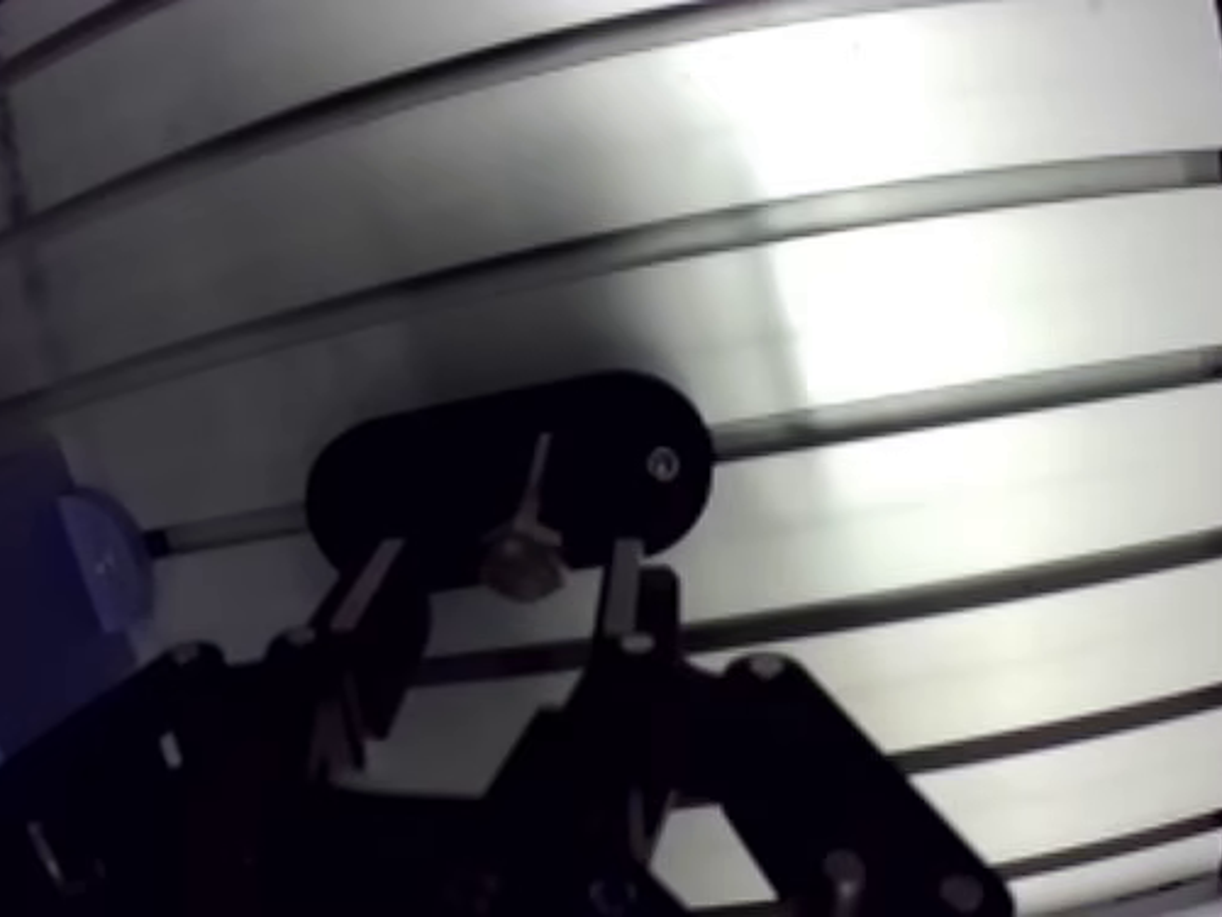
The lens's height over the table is 21.7 centimetres.
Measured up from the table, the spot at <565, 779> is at 13.5 centimetres.
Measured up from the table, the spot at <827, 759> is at 12.3 centimetres.
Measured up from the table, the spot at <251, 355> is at 0.0 centimetres.
